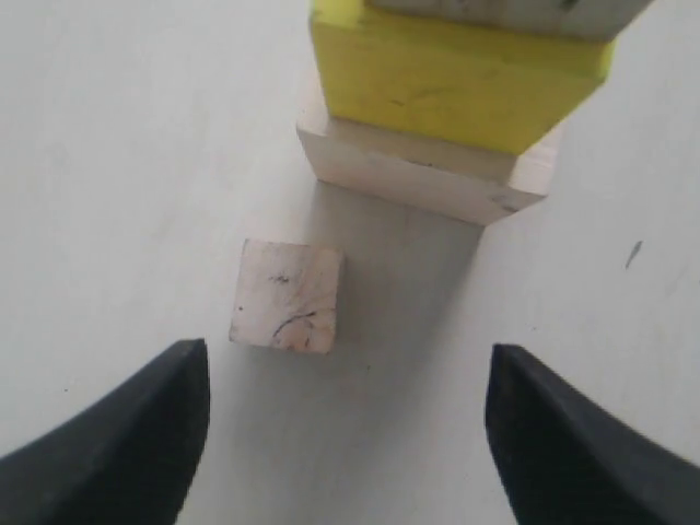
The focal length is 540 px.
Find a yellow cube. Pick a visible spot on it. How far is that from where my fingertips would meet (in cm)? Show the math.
Where the fingertips would meet: at (355, 381), depth ~ 12.0 cm
Yellow cube: at (441, 79), depth ~ 11.9 cm
Forward = object depth - fingertip depth = 11.9 - 12.0 = -0.1 cm
Right of the fingertips ~ 1.9 cm
Down from the fingertips ~ -6.7 cm
Total distance = sqrt(forward**2 + right**2 + down**2) = sqrt((-0.1)**2 + 1.9**2 + (-6.7)**2) = 7.0 cm
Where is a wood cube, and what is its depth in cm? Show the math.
Location: (473, 185)
Edges: (296, 126), (549, 183)
Apparent size = sqrt((549 - 296)**2 + (183 - 126)**2) = 259 px
Physical size ~ 7.9 cm
Depth = focal length * physical size / apparent size = 540 * 7.9 / 259 = 16.5 cm
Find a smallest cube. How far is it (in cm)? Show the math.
Location: (288, 281)
Edges: (280, 348), (294, 245)
Apparent size = sqrt((294 - 280)**2 + (348 - 245)**2) = 104 px
Physical size ~ 3.9 cm
Depth = focal length * physical size / apparent size = 540 * 3.9 / 104 = 20.2 cm
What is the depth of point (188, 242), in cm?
24.4
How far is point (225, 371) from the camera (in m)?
0.238
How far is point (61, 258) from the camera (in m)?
0.245
